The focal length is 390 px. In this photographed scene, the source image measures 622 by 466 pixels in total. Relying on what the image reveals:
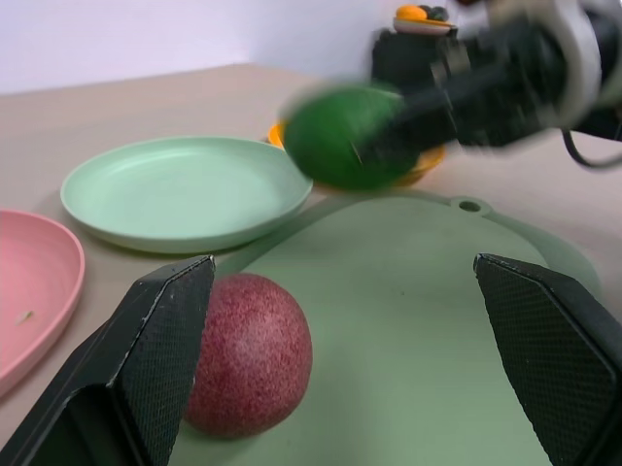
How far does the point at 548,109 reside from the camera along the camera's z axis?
17.1 centimetres

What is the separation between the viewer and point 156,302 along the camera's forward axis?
0.070 meters

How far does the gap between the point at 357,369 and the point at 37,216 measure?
21.7cm

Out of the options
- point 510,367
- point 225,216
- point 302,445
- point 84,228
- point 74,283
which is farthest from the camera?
point 225,216

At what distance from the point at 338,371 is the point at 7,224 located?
23.8cm

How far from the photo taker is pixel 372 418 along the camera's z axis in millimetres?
162

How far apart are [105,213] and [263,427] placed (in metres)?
0.227

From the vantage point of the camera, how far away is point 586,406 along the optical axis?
61mm

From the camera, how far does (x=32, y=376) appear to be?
17.2cm

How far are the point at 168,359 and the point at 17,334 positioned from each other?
0.171 m

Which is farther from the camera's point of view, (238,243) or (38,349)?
(238,243)

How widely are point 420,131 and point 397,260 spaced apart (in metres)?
0.106

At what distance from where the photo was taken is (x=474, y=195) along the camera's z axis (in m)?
0.355

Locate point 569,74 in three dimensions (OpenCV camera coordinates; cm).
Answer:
(11.1, -6.9, 16.3)

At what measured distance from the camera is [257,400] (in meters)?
0.124

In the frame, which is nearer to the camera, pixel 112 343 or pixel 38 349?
pixel 112 343

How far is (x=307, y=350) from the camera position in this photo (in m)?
0.145

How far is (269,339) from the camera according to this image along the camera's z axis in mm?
130

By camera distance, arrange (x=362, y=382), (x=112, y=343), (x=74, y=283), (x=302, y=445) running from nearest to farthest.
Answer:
(x=112, y=343) → (x=302, y=445) → (x=362, y=382) → (x=74, y=283)

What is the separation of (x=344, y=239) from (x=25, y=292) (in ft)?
0.648

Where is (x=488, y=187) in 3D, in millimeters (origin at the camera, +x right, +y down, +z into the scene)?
(172, -46, 372)

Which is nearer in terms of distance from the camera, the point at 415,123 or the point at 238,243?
the point at 415,123

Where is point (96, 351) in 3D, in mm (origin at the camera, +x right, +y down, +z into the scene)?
(-34, 19, 61)
